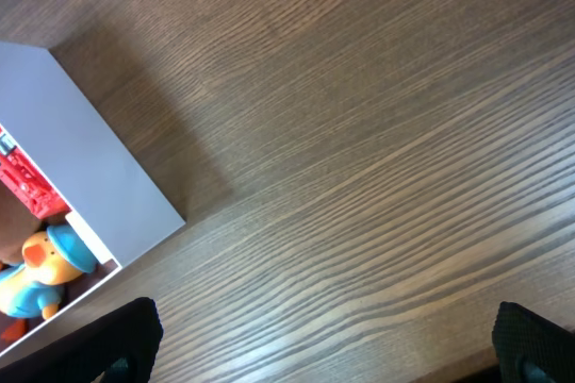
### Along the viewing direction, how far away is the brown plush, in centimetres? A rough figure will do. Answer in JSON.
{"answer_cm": 29}

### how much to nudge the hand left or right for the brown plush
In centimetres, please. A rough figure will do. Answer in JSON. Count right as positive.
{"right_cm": -27}

